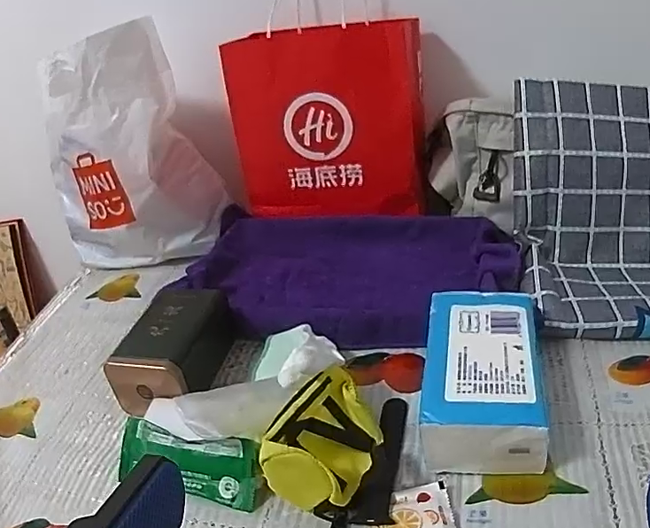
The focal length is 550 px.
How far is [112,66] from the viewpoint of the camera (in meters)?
0.582

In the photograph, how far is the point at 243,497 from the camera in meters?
0.370

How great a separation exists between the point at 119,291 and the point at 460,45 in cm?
55.4

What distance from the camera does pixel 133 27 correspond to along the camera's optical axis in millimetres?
574

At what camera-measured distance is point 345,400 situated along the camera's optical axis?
15.86 inches

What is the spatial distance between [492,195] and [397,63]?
19.5 cm

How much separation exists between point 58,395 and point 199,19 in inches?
21.27

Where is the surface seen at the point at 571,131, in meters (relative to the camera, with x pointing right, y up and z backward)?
(0.261, 0.148, -0.536)

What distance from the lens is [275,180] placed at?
70.0cm

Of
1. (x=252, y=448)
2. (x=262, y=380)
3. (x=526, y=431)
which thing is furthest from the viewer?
(x=262, y=380)

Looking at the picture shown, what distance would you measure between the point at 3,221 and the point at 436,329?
94.6cm

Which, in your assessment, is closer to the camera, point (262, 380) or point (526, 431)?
point (526, 431)

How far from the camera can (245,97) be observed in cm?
65.3

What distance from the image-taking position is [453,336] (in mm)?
419

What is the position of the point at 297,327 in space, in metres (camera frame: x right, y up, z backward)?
(-0.026, -0.060, -0.518)

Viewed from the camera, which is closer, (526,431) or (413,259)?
(526,431)

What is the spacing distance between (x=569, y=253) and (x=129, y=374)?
471mm

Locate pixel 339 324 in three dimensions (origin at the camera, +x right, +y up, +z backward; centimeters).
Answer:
(1.3, -5.7, -51.1)

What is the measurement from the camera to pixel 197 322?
0.487 m

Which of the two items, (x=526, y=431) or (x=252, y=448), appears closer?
(x=526, y=431)

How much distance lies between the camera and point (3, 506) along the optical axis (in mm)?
391

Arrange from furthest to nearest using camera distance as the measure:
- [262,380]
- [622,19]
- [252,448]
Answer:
[622,19] > [262,380] > [252,448]

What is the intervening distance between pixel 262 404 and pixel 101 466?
0.162 meters
